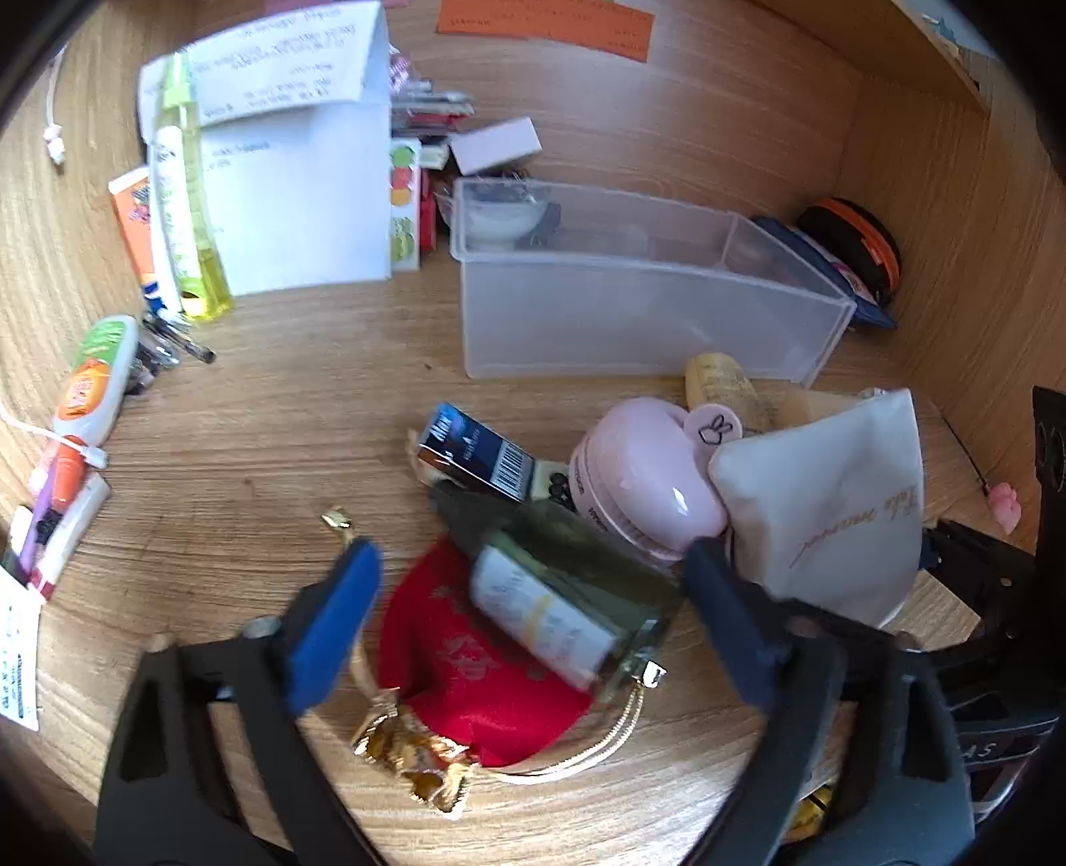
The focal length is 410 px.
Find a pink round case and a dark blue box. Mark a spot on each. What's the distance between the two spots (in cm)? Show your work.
Pink round case: pixel (639, 478), depth ~ 12.7 cm
Dark blue box: pixel (474, 453), depth ~ 15.8 cm
Offset across the image ~ 5.7 cm
Depth offset = 15.8 - 12.7 = 3.1 cm
Distance = sqrt(offset across the image**2 + depth offset**2) = sqrt(5.7**2 + 3.1**2) = 6.5 cm
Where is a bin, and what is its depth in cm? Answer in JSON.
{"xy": [639, 314], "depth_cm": 19.9}
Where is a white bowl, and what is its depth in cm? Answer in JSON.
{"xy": [499, 218], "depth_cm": 30.1}
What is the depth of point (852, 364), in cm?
30.9
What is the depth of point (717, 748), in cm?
10.0
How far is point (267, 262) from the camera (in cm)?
25.3
